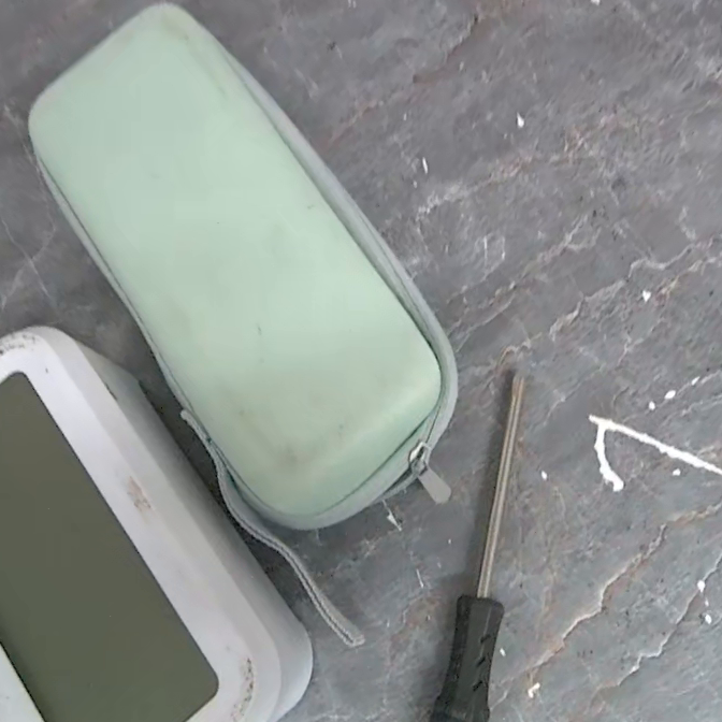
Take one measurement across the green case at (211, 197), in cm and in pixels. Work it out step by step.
Actual size ≈ 17.2 cm
Edge pixels: (117, 29), (379, 497)
Size in the image = √((379 - 117)² + (497 - 29)²) = 536 px
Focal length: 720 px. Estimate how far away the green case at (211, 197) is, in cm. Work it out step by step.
Depth = focal length · actual size / size in the image = 720 · 17.2 / 536 = 23.1 cm
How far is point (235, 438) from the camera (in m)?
0.216
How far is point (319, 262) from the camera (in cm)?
23.0
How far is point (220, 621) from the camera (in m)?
0.194
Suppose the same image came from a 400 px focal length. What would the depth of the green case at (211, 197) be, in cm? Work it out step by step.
Depth = focal length · actual size / size in the image = 400 · 17.2 / 536 = 12.8 cm
